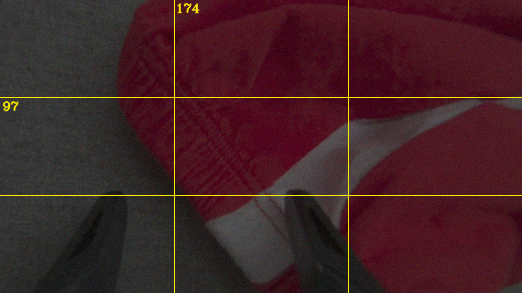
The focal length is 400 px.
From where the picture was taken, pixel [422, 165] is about 0.13 meters away.
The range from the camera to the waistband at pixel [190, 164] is 0.11 meters.
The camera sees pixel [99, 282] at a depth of 0.08 meters.
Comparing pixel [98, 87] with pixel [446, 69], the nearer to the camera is pixel [98, 87].
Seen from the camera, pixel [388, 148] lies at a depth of 0.13 meters.
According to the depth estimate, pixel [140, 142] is 0.12 meters from the camera.
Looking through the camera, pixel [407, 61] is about 0.13 meters away.
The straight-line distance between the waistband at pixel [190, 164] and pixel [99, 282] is 0.04 meters.
